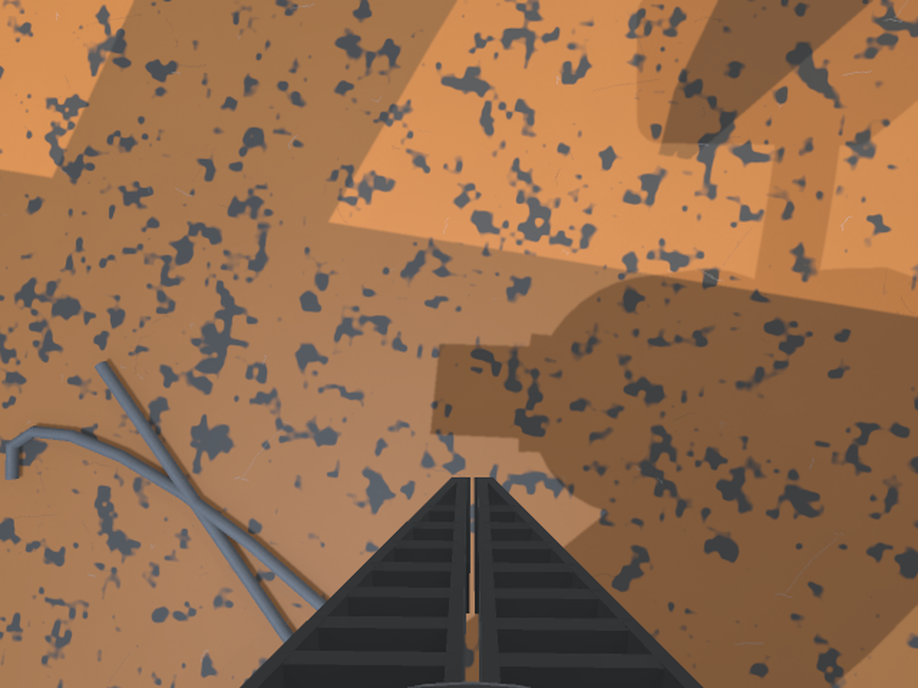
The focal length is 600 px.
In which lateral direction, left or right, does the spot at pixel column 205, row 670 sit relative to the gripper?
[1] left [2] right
1

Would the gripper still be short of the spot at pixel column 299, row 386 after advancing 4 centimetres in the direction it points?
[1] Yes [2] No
1

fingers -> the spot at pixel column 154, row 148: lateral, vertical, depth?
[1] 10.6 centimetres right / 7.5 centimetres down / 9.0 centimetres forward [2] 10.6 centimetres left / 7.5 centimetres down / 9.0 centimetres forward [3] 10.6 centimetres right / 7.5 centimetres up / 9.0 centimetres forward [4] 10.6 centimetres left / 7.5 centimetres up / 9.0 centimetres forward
4

